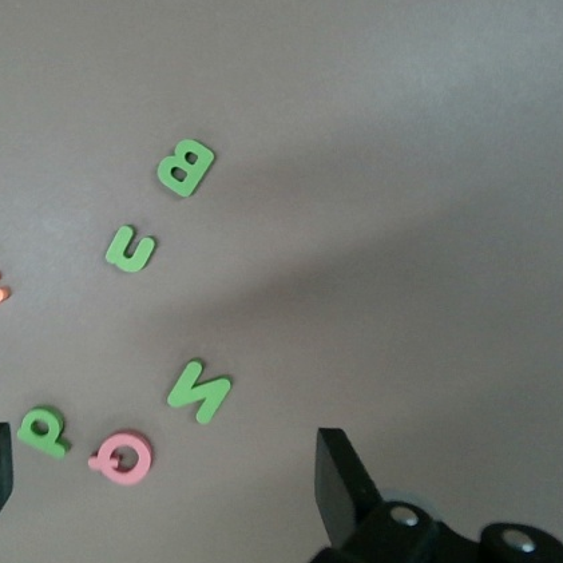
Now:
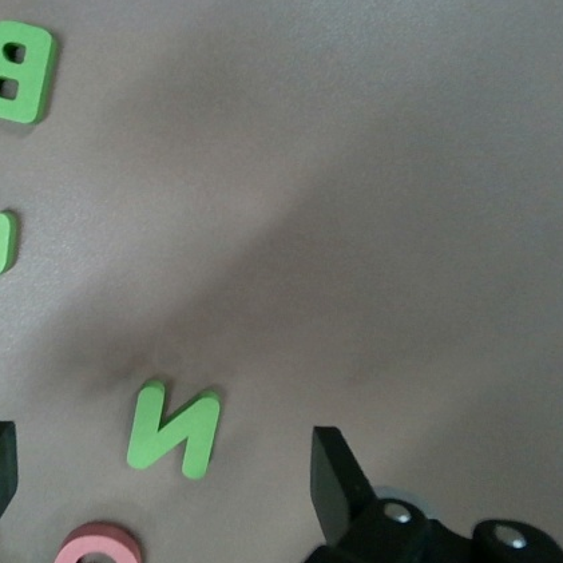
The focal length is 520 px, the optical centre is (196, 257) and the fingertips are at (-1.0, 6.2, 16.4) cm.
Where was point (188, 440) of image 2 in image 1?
[205, 399]
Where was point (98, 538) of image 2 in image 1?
[133, 438]
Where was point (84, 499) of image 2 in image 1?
[131, 414]
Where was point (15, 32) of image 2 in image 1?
[194, 147]
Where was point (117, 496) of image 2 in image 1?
[151, 418]
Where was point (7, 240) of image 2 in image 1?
[149, 253]
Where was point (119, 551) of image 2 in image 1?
[142, 449]
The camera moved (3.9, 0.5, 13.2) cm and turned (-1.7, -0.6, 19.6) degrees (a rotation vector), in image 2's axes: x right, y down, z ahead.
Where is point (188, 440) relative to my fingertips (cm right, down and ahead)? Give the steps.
Same point in image 1: (205, 399)
Lens distortion: small
Without the rotation = (205, 399) rotated by (1.7, 0.6, -19.6) degrees = (254, 371)
Shift in y = 371 − 440 = -69 px
Pixels from centre = 371 − 257 = 114 px
Depth = (focal length × move down − pixels from centre × move ahead) / shift = (520 × 0.5 − 114 × 13.2) / (-69) = (260 − 1504.8) / (-69) = -1244.8 / (-69) = 18.0 cm
Right of the camera = (x − centre x) × depth / focal length = (188 − 196) × 18.0 / 520 = -0.3 cm
Down from the camera = (y − centre y) × depth / focal length = (440 − 257) × 18.0 / 520 = 6.3 cm
From the fingertips = (right, down, depth) − fingertips = (-0.3, 6.3, 18.0) − (-1.0, 6.2, 16.4) = (0.7, 0.1, 1.6) cm
Is that point where the fingertips would close? no
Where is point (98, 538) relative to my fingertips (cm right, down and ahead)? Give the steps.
Same point in image 1: (133, 438)
Lens distortion: small
Without the rotation = (133, 438) rotated by (1.7, 0.6, -19.6) degrees = (200, 431)
Shift in y = 431 − 538 = -107 px
Pixels from centre = 431 − 257 = 174 px
Depth = (focal length × move down − pixels from centre × move ahead) / shift = (520 × 0.5 − 174 × 13.2) / (-107) = (260 − 2296.8) / (-107) = -2036.8 / (-107) = 19.0 cm
Right of the camera = (x − centre x) × depth / focal length = (98 − 196) × 19.0 / 520 = -3.6 cm
Down from the camera = (y − centre y) × depth / focal length = (538 − 257) × 19.0 / 520 = 10.3 cm
From the fingertips = (right, down, depth) − fingertips = (-3.6, 10.3, 19.0) − (-1.0, 6.2, 16.4) = (-2.6, 4.1, 2.6) cm
Is that point where the fingertips would close? no
